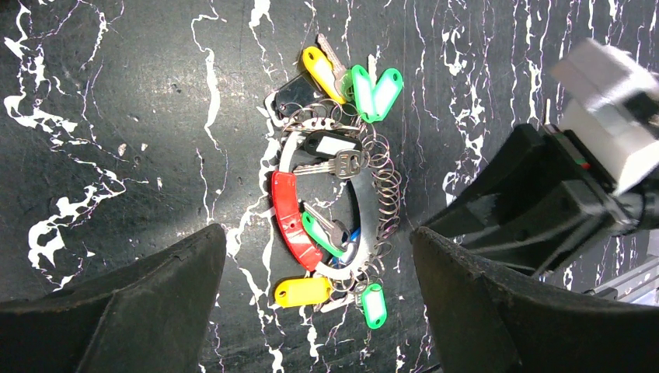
- To back the gripper away from the yellow key at (298, 291) along the image's horizontal axis, should it move left or right?
= right
- In the wrist camera image, which vertical direction is the green key at (312, 227) from the yellow key at (298, 291)? Reply with down or up.
= up
- Can you tell me whether moving the gripper 0.12 meters forward would bring its fingertips beyond the green key at (312, 227)? Reply YES or NO.
= YES
- Say the robot moves its gripper 0.05 meters forward in the direction it's pointing. Would the fingertips end up past where they'd be level with the yellow key at (298, 291)? Reply YES or NO.
= YES
